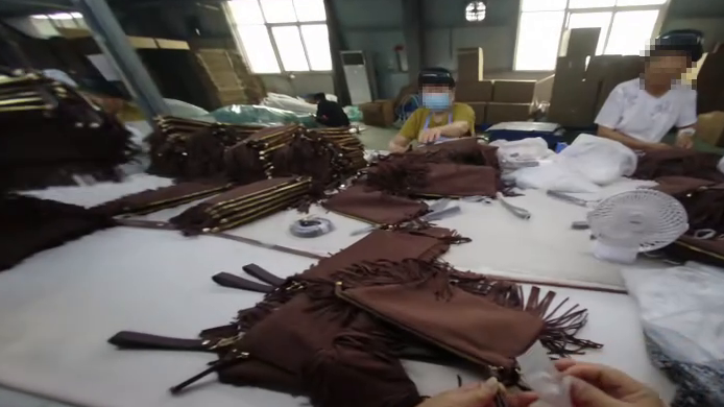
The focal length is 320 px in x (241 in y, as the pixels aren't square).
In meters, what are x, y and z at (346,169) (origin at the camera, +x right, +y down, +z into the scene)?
(-0.045, -0.160, 1.322)

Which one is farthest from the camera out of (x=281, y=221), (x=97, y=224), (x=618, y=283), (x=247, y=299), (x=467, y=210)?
(x=97, y=224)

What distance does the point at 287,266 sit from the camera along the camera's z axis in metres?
0.737

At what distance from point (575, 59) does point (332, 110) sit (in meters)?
4.595

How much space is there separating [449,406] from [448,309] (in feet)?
0.580

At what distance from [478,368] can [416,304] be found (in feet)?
0.478

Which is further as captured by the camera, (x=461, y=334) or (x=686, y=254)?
(x=686, y=254)

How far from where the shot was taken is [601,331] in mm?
390

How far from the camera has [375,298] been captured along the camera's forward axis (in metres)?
0.483

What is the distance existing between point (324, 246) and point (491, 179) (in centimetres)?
60.8

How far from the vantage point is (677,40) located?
1.166 meters

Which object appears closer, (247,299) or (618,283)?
(618,283)

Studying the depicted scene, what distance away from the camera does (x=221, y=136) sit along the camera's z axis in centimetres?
156.9

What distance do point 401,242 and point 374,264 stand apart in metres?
0.133

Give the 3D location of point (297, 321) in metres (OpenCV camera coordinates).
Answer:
(-0.092, 0.229, 0.488)

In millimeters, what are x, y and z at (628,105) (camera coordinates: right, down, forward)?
(1214, -619, 1329)

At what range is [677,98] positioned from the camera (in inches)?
49.39

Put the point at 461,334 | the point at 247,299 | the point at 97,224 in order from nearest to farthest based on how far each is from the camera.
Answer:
the point at 461,334, the point at 247,299, the point at 97,224

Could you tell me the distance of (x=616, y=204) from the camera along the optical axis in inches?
21.06

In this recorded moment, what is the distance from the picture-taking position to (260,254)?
31.95 inches

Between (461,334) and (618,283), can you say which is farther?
(618,283)

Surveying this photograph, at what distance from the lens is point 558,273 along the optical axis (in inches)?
21.72

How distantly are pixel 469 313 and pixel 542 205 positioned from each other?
2.134 feet
